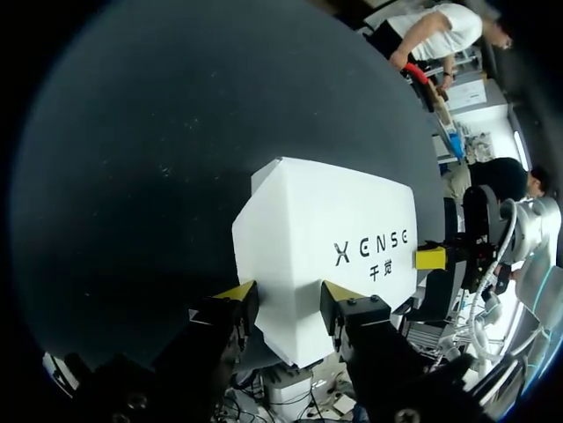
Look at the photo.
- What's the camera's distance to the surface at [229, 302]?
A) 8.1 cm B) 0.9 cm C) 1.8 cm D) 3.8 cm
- A) 8.1 cm
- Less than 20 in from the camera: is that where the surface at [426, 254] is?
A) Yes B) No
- A) Yes
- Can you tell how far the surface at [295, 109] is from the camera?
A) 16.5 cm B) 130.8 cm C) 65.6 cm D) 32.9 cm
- A) 16.5 cm
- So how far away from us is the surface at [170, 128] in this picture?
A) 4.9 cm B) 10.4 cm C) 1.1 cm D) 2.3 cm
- B) 10.4 cm
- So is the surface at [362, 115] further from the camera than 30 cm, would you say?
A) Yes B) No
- B) No
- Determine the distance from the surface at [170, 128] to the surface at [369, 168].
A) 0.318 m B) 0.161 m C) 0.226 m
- C) 0.226 m
